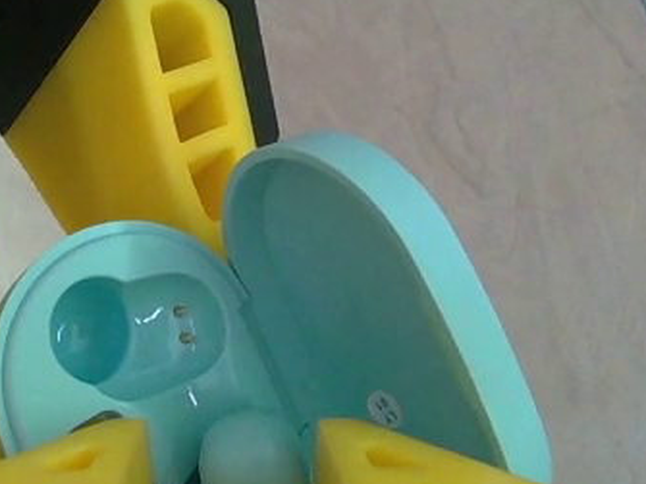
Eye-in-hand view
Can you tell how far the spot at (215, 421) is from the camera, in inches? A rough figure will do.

Depth: 4 inches.

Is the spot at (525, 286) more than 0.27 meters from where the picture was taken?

yes

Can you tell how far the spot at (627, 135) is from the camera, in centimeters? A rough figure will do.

Approximately 63 centimeters.

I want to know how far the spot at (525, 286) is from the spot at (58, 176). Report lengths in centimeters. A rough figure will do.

Approximately 43 centimeters.

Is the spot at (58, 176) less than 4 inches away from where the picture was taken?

no

